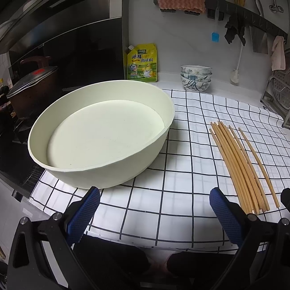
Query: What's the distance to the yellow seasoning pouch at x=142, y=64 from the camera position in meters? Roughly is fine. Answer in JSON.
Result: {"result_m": 0.51}
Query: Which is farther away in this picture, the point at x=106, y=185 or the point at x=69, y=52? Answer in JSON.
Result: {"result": "point at x=69, y=52"}
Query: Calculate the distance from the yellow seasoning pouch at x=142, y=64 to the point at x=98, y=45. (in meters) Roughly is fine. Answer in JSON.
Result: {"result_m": 0.21}
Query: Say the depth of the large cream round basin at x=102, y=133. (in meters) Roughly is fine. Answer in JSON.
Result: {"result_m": 0.27}
